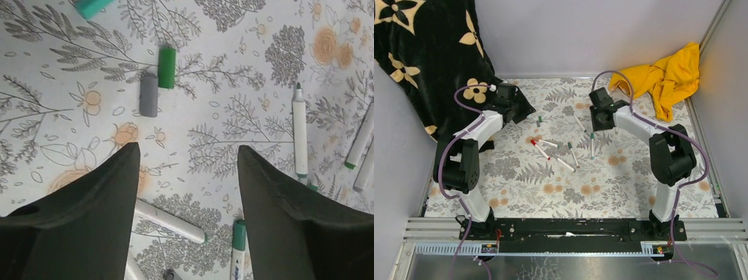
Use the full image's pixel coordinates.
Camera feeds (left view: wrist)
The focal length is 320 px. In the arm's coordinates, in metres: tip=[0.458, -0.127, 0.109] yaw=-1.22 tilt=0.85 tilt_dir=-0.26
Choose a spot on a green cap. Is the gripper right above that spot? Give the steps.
Green cap: at (166, 66)
Going straight down, the gripper lands at: (116, 112)
Offset right in the picture: about 0.036 m
Offset up in the picture: about 0.034 m
Picture right, in the arm's axes = (cos(yaw), sin(yaw)) = (cos(-1.22), sin(-1.22)) = (0.344, -0.939)
Picture up, in the arm's axes = (-sin(yaw), cos(yaw)) = (0.939, 0.344)
Move = offset right * picture right + offset up * picture up = 0.036 * (0.344, -0.939) + 0.034 * (0.939, 0.344) = (0.044, -0.022) m
Target = tip + move = (0.458, -0.127) + (0.044, -0.022) = (0.502, -0.149) m
Distance to move = sqrt(0.044^2 + (-0.022)^2) = 0.049 m
Lined up (within 0.02 m)? 0.049 >= 0.02, so no
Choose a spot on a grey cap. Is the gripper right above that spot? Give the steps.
Grey cap: at (148, 93)
Going straight down, the gripper lands at: (116, 112)
Offset right in the picture: about 0.022 m
Offset up in the picture: about 0.014 m
Picture right, in the arm's axes = (cos(yaw), sin(yaw)) = (cos(-1.22), sin(-1.22)) = (0.344, -0.939)
Picture up, in the arm's axes = (-sin(yaw), cos(yaw)) = (0.939, 0.344)
Move = offset right * picture right + offset up * picture up = 0.022 * (0.344, -0.939) + 0.014 * (0.939, 0.344) = (0.021, -0.016) m
Target = tip + move = (0.458, -0.127) + (0.021, -0.016) = (0.479, -0.143) m
Distance to move = sqrt(0.021^2 + (-0.016)^2) = 0.026 m
Lined up (within 0.02 m)? 0.026 >= 0.02, so no
